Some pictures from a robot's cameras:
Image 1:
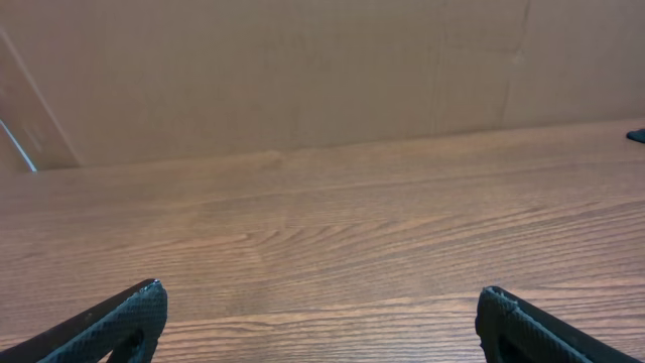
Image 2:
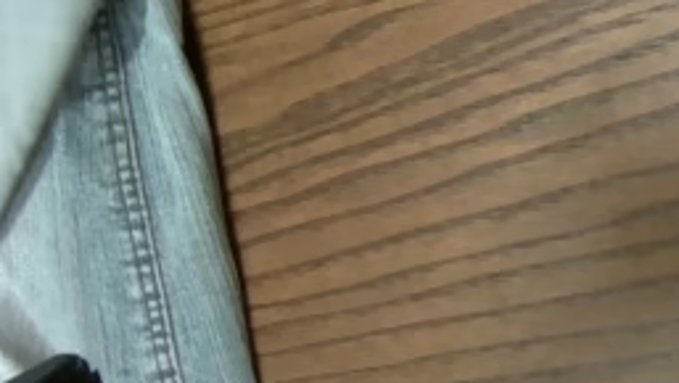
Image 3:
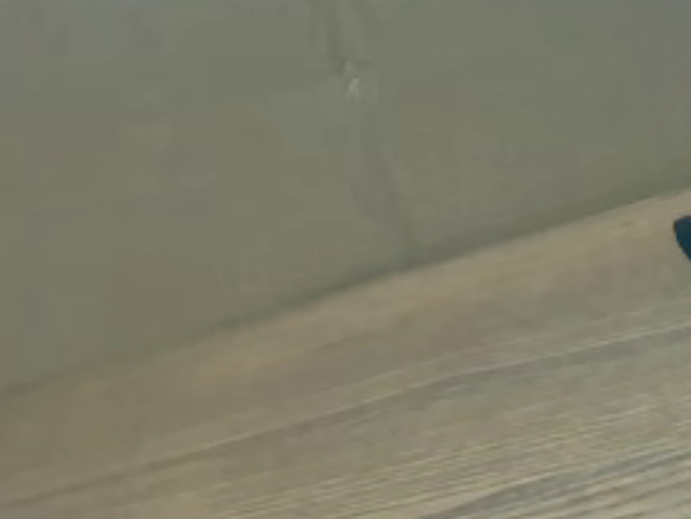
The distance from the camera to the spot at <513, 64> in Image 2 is 0.210 meters.
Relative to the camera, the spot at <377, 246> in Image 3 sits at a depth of 0.655 meters.
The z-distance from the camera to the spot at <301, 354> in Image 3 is 0.598 meters.
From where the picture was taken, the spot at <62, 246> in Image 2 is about 0.286 meters away.
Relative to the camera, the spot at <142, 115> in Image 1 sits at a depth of 0.571 meters.
